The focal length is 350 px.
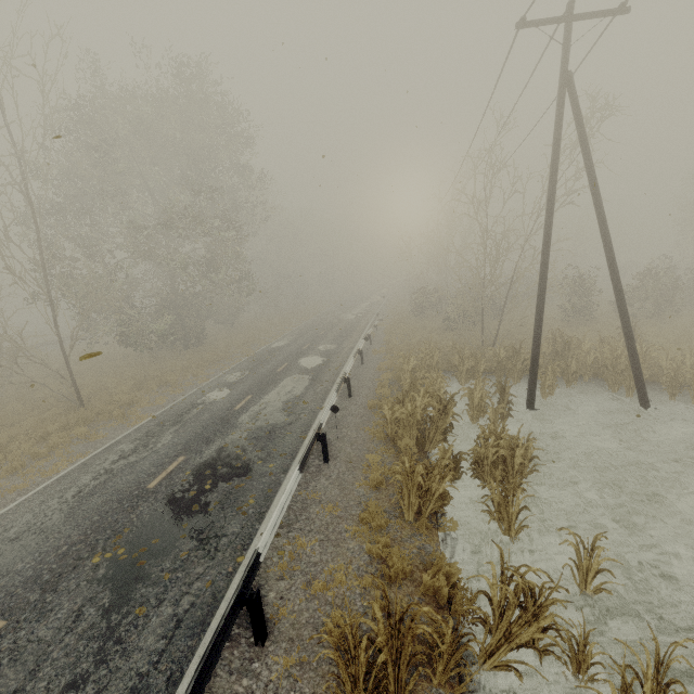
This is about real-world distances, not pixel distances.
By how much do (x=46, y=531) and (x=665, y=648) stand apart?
12.0m

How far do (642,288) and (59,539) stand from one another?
32378mm

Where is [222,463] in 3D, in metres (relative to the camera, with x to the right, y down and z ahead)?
(-3.62, 3.40, 10.12)

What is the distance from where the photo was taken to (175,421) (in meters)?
13.6

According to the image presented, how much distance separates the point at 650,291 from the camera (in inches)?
901

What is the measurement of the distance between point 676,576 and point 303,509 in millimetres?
7343

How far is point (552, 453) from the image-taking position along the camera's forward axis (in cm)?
1034

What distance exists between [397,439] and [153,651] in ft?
23.4

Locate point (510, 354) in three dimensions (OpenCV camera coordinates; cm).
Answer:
(723, 31, 1538)

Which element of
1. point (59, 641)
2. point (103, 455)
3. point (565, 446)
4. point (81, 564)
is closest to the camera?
point (59, 641)

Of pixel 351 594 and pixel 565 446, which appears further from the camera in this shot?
pixel 565 446

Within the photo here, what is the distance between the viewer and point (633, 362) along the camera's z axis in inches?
468

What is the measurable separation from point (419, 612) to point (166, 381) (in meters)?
18.7

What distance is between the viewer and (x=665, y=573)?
21.1 ft

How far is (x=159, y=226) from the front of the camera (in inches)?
806

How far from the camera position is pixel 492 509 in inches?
332

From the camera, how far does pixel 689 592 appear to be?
6.06 meters

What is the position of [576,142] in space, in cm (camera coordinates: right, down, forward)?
(1052, -938, 1592)

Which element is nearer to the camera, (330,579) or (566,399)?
(330,579)

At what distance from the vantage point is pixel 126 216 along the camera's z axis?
774 inches

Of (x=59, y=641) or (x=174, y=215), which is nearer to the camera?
(x=59, y=641)

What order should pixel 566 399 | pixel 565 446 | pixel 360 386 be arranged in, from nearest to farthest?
pixel 565 446
pixel 566 399
pixel 360 386

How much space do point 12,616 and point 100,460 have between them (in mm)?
5772
